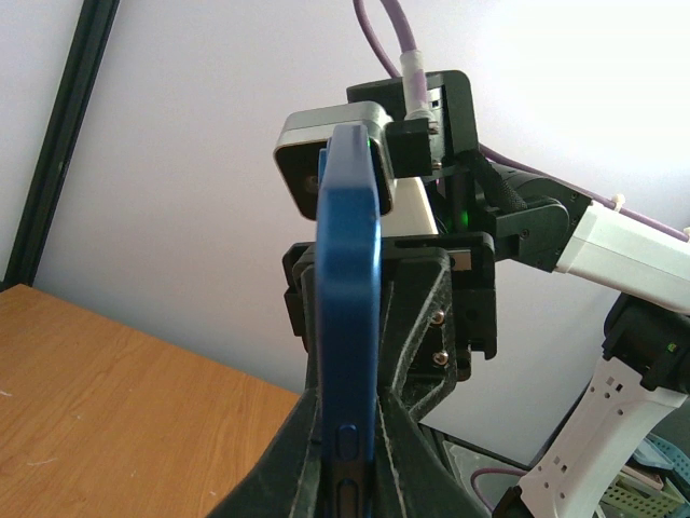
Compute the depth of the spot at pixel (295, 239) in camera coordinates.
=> 68.9 centimetres
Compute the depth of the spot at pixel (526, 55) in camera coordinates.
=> 61.2 centimetres
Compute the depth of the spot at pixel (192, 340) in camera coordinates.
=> 73.7 centimetres
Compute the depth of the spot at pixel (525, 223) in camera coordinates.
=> 25.6 centimetres
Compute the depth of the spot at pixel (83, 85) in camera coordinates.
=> 59.5 centimetres
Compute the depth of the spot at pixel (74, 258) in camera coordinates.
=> 69.3 centimetres
